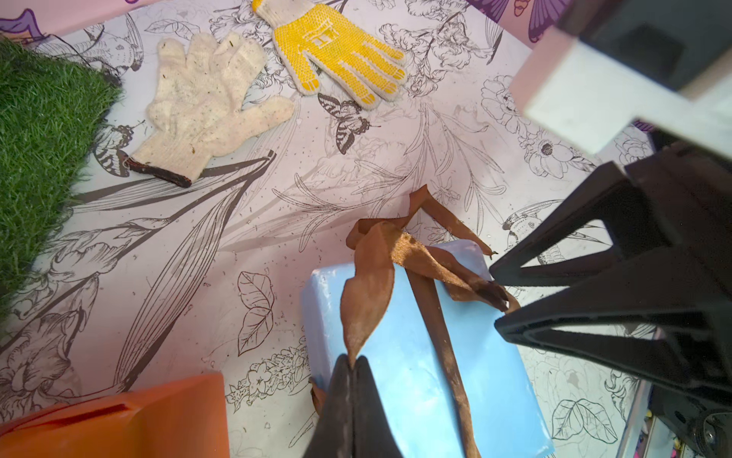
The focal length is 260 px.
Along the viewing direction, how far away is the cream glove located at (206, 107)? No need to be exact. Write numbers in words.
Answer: Twenty-eight centimetres
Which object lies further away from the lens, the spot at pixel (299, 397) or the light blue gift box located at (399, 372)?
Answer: The spot at pixel (299, 397)
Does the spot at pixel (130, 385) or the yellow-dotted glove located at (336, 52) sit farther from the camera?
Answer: The yellow-dotted glove located at (336, 52)
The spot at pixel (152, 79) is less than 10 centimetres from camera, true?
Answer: Nope
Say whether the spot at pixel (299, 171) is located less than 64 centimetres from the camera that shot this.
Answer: Yep
